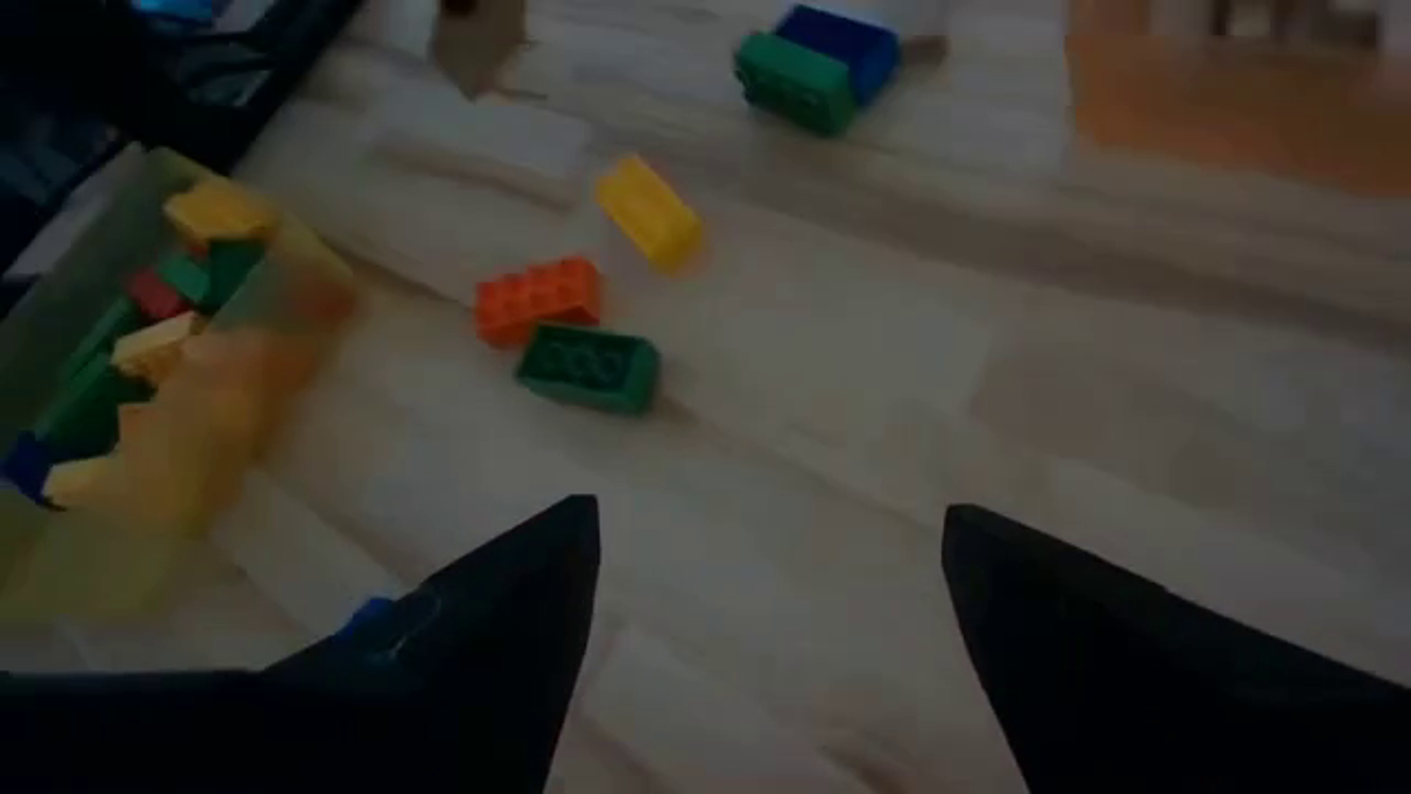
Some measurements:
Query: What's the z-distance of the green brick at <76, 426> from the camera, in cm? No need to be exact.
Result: 44 centimeters
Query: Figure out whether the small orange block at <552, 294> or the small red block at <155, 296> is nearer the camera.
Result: the small orange block
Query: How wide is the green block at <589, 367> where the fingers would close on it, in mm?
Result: 37 millimeters
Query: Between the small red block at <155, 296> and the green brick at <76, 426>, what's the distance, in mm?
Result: 93 millimeters
